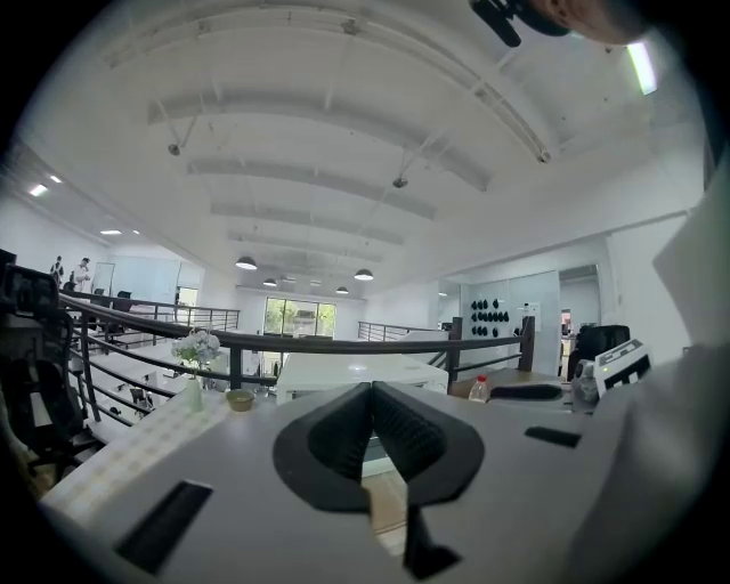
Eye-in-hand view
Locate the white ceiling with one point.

<343, 149>

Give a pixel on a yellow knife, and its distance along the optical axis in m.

No yellow knife in this image.

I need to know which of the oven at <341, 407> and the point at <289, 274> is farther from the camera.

Not in frame.

